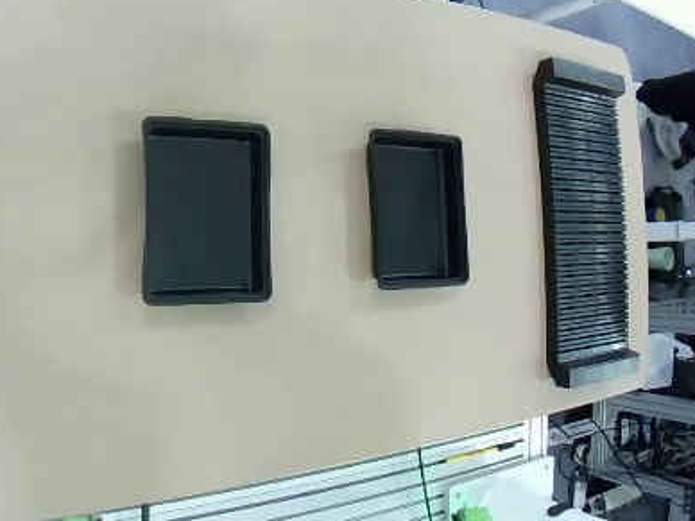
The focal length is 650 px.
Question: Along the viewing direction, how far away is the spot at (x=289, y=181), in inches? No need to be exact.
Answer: 29 inches

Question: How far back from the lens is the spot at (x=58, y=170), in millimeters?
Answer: 598 millimeters

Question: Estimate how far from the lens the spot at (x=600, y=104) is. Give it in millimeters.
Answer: 968 millimeters

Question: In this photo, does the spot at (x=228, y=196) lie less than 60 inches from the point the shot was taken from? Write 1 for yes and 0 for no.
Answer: 1

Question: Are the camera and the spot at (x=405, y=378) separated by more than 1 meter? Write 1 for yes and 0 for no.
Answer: 0

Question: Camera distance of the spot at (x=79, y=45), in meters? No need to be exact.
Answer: 0.61 meters

